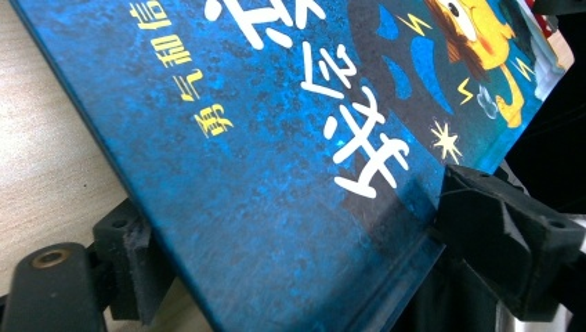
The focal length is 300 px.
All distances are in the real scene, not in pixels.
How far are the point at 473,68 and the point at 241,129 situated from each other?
15.0 cm

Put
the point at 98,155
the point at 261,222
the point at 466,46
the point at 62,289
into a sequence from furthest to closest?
the point at 466,46 → the point at 98,155 → the point at 261,222 → the point at 62,289

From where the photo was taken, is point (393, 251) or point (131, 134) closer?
point (131, 134)

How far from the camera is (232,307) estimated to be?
6.1 cm

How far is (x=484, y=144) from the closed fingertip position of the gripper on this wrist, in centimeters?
8.3

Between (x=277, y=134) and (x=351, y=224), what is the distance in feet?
0.103

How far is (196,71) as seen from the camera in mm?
75

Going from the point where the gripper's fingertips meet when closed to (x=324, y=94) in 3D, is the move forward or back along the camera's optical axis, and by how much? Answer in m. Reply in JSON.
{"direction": "back", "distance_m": 0.022}

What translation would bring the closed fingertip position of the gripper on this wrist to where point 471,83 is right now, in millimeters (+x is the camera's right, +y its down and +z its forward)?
(84, -50, 42)

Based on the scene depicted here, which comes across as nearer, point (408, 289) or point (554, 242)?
point (554, 242)

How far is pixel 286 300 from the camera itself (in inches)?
2.64

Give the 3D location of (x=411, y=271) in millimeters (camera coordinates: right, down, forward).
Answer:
(34, 30, 86)

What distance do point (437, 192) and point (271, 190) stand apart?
60 millimetres

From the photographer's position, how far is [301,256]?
7.2 centimetres

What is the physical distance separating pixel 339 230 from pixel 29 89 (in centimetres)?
10.2

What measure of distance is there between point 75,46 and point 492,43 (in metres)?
0.219

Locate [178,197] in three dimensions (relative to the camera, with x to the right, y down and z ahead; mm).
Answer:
(-24, 7, 63)

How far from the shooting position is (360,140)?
9.3 cm

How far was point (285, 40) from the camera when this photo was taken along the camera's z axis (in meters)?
0.092

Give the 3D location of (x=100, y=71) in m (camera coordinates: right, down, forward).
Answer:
(-0.042, -0.021, 0.065)

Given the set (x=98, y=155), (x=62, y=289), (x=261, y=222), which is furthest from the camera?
(x=98, y=155)

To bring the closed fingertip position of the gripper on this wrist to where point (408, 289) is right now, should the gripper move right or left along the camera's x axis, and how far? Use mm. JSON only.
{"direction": "right", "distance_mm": 23}

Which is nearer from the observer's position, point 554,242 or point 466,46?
point 554,242

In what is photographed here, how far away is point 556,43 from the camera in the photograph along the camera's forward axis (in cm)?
38.4

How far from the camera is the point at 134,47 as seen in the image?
2.75 inches

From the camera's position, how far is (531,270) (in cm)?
6.5

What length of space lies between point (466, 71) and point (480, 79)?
11 mm
